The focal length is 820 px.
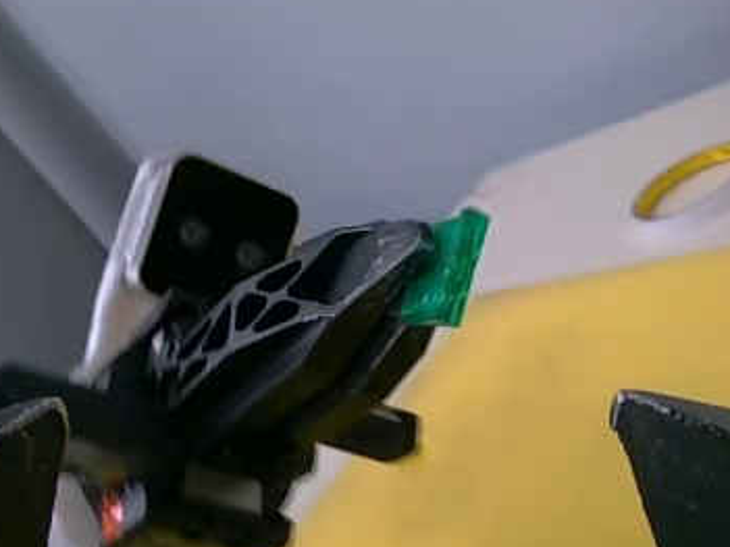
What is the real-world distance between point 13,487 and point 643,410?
73 millimetres

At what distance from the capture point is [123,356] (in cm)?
19.8

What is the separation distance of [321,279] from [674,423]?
72 millimetres

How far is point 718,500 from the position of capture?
0.084m

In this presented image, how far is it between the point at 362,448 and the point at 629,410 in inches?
4.50

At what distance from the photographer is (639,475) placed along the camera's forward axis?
0.340 ft

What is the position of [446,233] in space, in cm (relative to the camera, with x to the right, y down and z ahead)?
(1.2, -0.6, 13.1)

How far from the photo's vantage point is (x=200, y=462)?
0.169 metres

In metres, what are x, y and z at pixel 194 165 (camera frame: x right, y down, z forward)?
(-0.046, -0.029, 0.220)

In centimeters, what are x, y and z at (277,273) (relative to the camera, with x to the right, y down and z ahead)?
(-1.7, 0.0, 16.0)

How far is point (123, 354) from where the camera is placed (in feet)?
0.654

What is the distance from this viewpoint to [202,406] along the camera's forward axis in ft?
0.551

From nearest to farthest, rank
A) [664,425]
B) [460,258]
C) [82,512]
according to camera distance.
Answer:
[664,425]
[460,258]
[82,512]

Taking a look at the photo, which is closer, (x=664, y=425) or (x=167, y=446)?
(x=664, y=425)

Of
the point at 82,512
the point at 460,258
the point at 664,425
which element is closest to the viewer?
the point at 664,425

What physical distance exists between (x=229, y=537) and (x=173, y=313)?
0.060 metres

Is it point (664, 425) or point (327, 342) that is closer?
point (664, 425)

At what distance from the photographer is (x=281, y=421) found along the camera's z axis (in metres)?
0.162

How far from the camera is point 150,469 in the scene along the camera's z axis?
16.0cm

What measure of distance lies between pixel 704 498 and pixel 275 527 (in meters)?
0.110

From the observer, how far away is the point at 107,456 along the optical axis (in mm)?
156

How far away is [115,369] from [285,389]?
6.5cm
